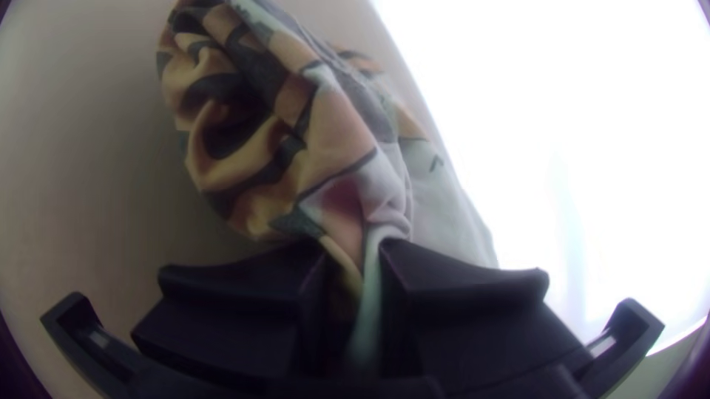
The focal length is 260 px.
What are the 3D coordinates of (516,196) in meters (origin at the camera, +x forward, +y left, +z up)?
(0.466, -0.346, -0.059)

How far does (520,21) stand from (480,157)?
321mm

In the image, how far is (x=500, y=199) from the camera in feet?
1.60

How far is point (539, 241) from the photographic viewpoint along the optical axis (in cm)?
43.9

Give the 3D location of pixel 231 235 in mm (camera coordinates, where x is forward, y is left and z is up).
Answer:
(120, 66, -35)

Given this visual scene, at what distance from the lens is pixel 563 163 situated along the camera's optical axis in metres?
0.39

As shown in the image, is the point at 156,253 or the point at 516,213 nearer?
the point at 156,253

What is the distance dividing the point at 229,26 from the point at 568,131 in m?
0.56

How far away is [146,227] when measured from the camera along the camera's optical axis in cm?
9.2

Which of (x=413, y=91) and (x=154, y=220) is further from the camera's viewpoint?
(x=413, y=91)

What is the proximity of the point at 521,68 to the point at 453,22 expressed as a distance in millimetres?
185

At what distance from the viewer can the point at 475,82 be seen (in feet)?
1.58

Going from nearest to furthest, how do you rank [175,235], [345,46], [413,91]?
[175,235], [345,46], [413,91]

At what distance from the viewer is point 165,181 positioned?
106 mm

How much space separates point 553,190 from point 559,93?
20.1cm

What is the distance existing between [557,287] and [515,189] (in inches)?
10.96

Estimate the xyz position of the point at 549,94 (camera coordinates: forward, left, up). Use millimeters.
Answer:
(388, -394, 151)

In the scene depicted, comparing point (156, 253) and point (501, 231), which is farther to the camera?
point (501, 231)

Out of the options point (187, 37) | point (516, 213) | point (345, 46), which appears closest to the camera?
point (187, 37)

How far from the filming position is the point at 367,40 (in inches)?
12.05

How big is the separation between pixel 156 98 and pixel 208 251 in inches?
3.64

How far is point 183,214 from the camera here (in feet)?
0.36

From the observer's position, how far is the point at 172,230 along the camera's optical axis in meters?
0.10
